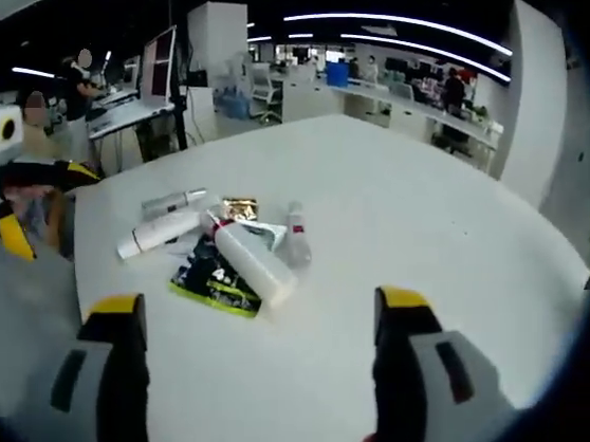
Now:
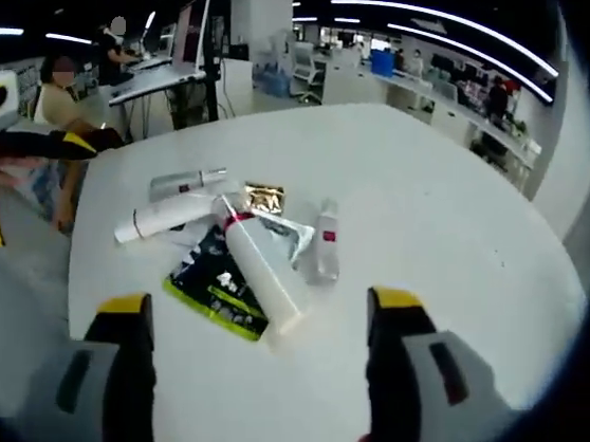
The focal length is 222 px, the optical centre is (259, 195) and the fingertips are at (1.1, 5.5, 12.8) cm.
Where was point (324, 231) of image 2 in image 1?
[293, 226]
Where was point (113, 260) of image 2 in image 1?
[118, 274]
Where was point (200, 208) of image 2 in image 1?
[190, 221]
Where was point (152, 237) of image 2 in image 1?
[151, 250]
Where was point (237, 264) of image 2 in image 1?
[228, 262]
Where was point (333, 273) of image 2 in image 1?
[306, 255]
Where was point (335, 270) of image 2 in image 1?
[307, 252]
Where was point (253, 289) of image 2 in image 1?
[244, 278]
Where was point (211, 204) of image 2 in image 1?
[199, 217]
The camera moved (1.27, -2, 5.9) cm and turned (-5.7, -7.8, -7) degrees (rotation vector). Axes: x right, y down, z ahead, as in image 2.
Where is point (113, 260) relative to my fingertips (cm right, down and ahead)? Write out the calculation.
Match in image 1: (118, 274)
Lens distortion: large, but it mostly cancels out here
Without the rotation = (118, 274) rotated by (5.7, 7.8, 7) degrees = (154, 231)
Shift in x = 154 − 113 = 41 px
Pixels from centre = 154 − 259 = -105 px
Depth = (focal length × move right − pixels from centre × move ahead) ÷ shift = (222 × 1.27 − (-105) × 5.9) ÷ 41 = (281.94 − (-619.5)) ÷ 41 = 901.44 ÷ 41 = 22.0 cm
Right of the camera ≈ -17.8 cm
Down from the camera ≈ 8.0 cm
From the fingertips = (right, down, depth) − fingertips = (-17.8, 8.0, 22.0) − (1.1, 5.5, 12.8) = (-18.9, 2.5, 9.2) cm
Would the fingertips close on that exact spot? no
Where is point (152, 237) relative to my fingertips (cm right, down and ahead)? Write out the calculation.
Match in image 1: (151, 250)
Lens distortion: too large to triangulate
Estimated depth ≈ 26.2 cm
Right of the camera ≈ -13.9 cm
Down from the camera ≈ 5.5 cm
From the fingertips = (right, down, depth) − fingertips = (-13.9, 5.5, 26.2) − (1.1, 5.5, 12.8) = (-15.0, 0.0, 13.4) cm
Would the fingertips close on that exact spot? no
